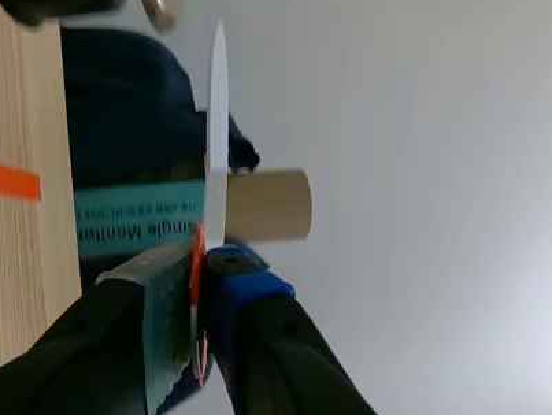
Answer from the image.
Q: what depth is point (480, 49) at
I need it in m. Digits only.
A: 0.925
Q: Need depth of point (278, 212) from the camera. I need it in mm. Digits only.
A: 576
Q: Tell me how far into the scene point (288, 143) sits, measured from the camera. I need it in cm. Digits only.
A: 102.1
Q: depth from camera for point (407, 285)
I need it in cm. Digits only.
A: 131.1
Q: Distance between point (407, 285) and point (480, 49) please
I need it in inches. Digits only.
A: 23.4
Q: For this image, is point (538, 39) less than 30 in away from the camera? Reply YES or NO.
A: NO
